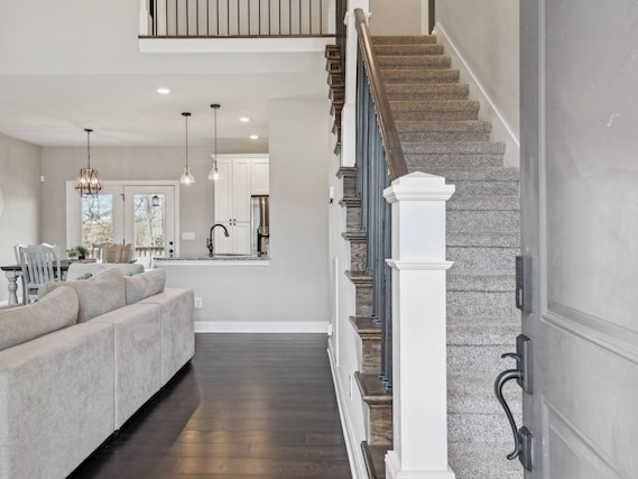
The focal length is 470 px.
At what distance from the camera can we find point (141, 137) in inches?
293

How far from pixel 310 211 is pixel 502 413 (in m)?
3.78

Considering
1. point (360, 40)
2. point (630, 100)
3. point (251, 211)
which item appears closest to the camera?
point (630, 100)

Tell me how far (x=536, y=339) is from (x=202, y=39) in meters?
4.19

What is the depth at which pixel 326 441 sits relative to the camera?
8.76 ft

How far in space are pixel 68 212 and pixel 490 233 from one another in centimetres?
774

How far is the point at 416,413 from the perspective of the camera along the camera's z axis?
4.16ft

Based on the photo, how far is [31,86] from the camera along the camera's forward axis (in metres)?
4.71

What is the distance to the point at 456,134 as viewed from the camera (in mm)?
3622

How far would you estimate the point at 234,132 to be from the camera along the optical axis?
24.2 ft

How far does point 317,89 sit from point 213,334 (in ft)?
9.69

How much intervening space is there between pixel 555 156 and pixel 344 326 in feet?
7.12

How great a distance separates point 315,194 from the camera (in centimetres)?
540

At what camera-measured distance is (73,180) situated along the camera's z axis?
8.28 meters

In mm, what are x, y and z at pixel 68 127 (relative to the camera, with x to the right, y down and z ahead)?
(-3662, -1641, 6708)

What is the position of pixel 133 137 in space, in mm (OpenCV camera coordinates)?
(-2988, -1647, 7428)

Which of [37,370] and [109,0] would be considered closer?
[37,370]

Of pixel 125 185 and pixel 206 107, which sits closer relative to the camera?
pixel 206 107

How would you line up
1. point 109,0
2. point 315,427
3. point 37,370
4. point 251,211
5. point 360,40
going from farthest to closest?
point 251,211
point 109,0
point 315,427
point 360,40
point 37,370

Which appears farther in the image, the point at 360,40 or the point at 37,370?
the point at 360,40

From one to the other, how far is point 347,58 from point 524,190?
2167 mm

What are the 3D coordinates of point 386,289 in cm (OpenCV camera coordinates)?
(23, 17, 158)

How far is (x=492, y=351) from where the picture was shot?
2089mm
